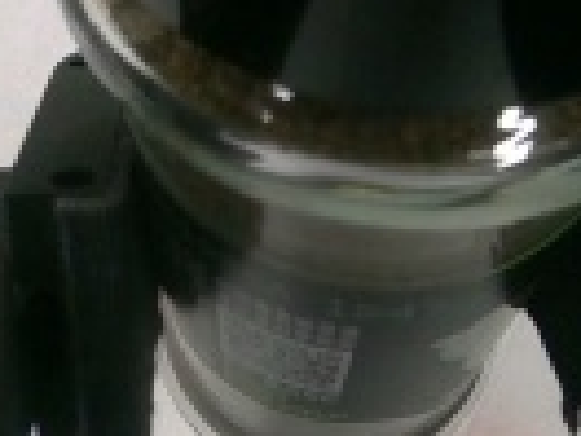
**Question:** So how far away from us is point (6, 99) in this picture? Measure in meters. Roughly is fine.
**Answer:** 0.22 m

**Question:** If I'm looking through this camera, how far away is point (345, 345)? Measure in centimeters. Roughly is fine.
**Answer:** 9 cm

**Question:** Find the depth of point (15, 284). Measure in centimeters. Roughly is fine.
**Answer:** 9 cm

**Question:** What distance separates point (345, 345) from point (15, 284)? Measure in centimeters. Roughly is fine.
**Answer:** 3 cm

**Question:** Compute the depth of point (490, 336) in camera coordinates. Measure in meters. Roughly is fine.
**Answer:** 0.10 m

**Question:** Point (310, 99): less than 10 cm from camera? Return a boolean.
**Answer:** true

